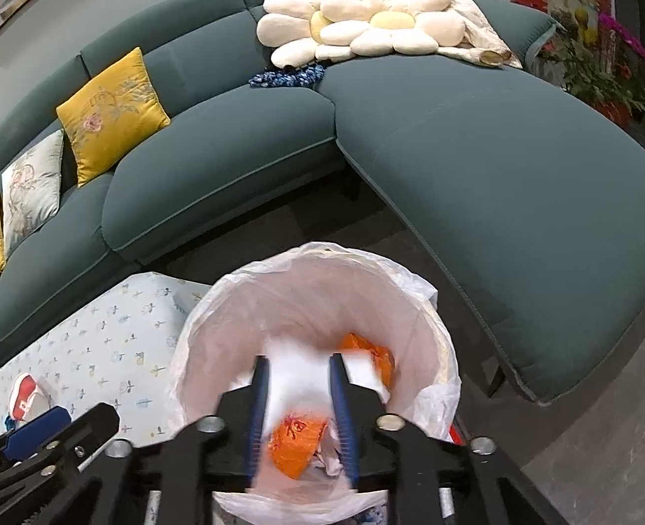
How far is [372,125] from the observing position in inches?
24.25

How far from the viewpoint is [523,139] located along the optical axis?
467mm

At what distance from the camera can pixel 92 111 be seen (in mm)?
784

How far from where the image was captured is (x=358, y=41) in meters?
0.86

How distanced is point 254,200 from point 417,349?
25.85 inches

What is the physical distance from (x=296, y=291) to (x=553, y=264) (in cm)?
35.5

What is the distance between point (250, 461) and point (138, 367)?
315mm

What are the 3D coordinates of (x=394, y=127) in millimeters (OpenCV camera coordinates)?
(149, -278, 577)

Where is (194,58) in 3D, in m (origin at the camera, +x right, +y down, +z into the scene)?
(-0.471, -0.812, 0.934)

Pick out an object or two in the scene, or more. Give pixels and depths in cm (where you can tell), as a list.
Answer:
- orange printed wrapper (296, 440)
- chaise (519, 194): 40.7 cm

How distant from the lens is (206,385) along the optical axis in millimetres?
279

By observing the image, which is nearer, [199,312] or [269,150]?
[199,312]

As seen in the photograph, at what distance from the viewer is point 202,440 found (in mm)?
66

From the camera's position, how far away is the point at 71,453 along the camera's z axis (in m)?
0.08

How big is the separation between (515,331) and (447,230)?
7.22 inches

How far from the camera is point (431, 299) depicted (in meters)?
0.26

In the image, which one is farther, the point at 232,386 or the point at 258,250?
the point at 258,250

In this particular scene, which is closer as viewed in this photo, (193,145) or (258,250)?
(193,145)
